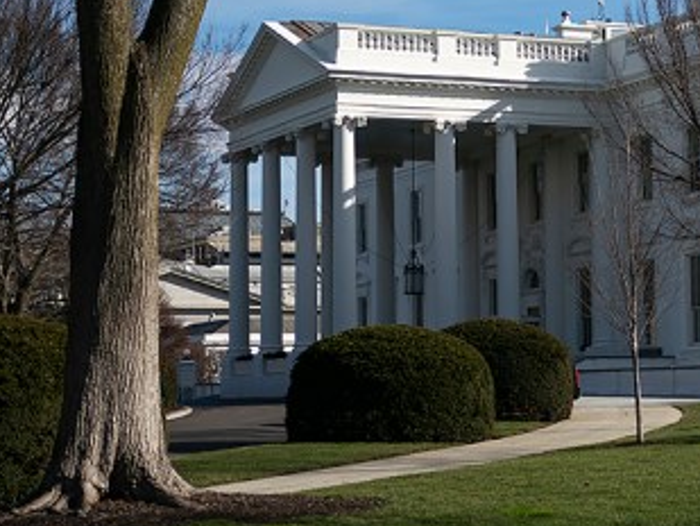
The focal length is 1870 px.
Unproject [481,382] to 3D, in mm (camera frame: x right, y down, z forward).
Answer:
(1952, 1768, 27835)

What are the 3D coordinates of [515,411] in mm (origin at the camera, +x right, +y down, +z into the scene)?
(2900, 2606, 32830)

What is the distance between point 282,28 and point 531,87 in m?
8.52

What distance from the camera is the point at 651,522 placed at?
45.0 feet

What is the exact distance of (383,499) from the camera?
16609 millimetres

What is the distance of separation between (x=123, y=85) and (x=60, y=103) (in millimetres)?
23444

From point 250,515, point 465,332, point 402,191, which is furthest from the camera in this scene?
point 402,191

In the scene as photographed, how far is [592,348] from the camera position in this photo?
54877 mm

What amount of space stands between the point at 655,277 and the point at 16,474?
3122cm

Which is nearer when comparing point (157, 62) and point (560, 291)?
point (157, 62)

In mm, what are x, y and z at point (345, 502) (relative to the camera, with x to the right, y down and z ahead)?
(-31, 2060, 16315)

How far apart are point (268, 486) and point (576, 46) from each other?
39.4 meters

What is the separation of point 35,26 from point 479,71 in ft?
68.0

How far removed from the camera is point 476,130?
56653 millimetres

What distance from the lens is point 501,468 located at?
2050 centimetres

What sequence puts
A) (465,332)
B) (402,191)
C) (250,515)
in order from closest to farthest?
(250,515), (465,332), (402,191)

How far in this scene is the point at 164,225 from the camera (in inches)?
1983

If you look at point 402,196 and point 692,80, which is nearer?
point 692,80

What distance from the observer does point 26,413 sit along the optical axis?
18.4 m

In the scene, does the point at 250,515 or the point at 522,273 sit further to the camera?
the point at 522,273

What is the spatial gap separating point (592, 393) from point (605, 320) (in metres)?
3.28

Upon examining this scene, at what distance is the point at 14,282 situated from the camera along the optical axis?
139 feet

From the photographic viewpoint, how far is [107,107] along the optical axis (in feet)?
52.0
